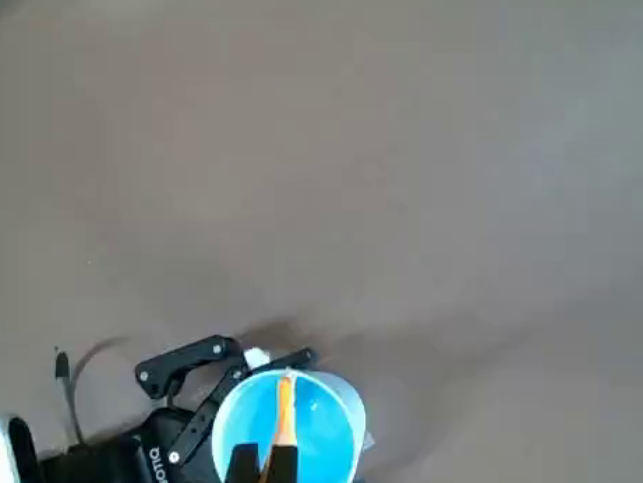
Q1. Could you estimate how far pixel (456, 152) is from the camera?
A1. 13.7 inches

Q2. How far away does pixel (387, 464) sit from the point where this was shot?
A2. 13.1 inches

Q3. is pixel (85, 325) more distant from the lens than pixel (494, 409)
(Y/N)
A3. Y

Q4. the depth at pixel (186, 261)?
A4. 15.0 inches

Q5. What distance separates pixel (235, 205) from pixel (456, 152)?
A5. 6.0 inches

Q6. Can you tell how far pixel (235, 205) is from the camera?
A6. 14.9 inches

